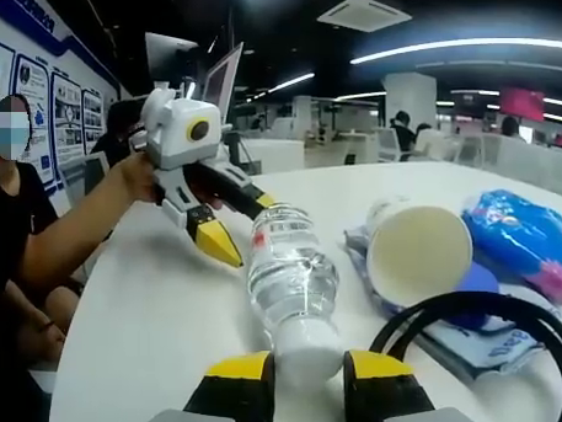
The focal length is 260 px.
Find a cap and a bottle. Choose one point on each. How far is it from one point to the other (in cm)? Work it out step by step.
Cap: pixel (309, 346), depth ≈ 10.4 cm
Bottle: pixel (293, 278), depth ≈ 13.8 cm
Difference in the image plane ≈ 2.5 cm
Depth difference = 13.8 - 10.4 = 3.4 cm
Total distance = √(difference in the image plane² + depth difference²) = √(2.5² + 3.4²) = 4.2 cm
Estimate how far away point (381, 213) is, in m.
0.170
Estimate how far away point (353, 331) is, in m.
0.166
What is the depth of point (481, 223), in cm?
19.8
